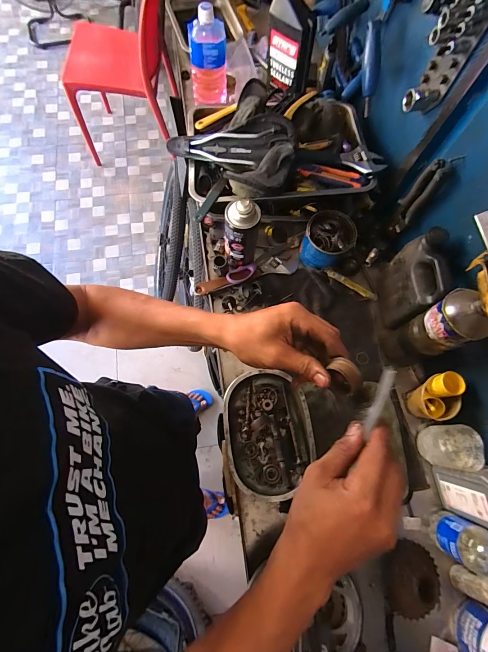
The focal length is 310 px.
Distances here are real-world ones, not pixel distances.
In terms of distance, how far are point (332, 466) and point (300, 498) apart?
0.041 m

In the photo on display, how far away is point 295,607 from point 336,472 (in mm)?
116

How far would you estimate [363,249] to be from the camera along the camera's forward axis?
0.700 metres

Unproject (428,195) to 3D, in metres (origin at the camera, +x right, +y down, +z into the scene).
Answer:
(0.331, -0.233, 0.552)

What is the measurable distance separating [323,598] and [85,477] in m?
0.225

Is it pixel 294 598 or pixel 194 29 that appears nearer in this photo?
pixel 294 598

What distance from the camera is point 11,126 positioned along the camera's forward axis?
1836mm

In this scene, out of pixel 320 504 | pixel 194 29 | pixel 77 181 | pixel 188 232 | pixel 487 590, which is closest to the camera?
pixel 320 504

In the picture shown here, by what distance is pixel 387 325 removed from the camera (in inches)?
25.68

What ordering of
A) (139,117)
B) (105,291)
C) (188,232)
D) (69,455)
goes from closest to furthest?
1. (69,455)
2. (105,291)
3. (188,232)
4. (139,117)

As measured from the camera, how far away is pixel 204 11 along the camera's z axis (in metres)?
0.635

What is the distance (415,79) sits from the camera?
595 mm

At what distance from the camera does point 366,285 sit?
704 millimetres

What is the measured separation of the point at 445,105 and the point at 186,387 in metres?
1.253

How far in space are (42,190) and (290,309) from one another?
1994 mm

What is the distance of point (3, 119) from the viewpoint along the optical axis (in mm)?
1849

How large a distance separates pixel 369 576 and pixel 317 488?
0.428m

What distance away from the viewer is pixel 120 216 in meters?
1.719

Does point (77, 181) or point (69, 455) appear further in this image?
point (77, 181)

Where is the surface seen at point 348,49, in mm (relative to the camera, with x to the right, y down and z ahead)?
(237, -629, 702)

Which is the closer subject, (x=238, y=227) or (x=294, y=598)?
(x=294, y=598)

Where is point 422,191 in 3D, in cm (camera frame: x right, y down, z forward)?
(32.3, -24.3, 55.8)

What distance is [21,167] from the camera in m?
1.814
